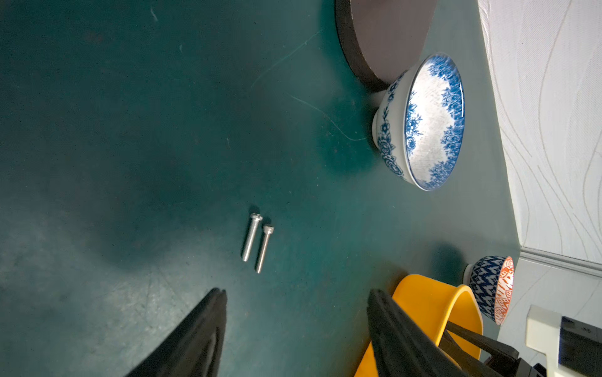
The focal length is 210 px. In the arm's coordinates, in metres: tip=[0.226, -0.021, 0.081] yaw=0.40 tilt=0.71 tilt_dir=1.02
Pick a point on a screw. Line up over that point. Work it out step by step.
Screw: at (256, 217)
Where the gripper would land: (244, 251)
Error right in the picture ≈ 0.008 m
Error up in the picture ≈ 0.022 m
Picture right, in the arm's axes = (cos(yaw), sin(yaw)) = (cos(0.40), sin(0.40)) = (0.921, 0.389)
Picture up, in the arm's axes = (-sin(yaw), cos(yaw)) = (-0.389, 0.921)
Move = error right · picture right + error up · picture up = 0.008 · (0.921, 0.389) + 0.022 · (-0.389, 0.921) = (-0.001, 0.023) m
Goal = tip + move = (0.226, -0.021) + (-0.001, 0.023) = (0.225, 0.002) m
Distance to move = √((-0.001)² + 0.023²) = 0.023 m
Lined up before moving (within 0.02 m)? 0.023 ≥ 0.02, so no
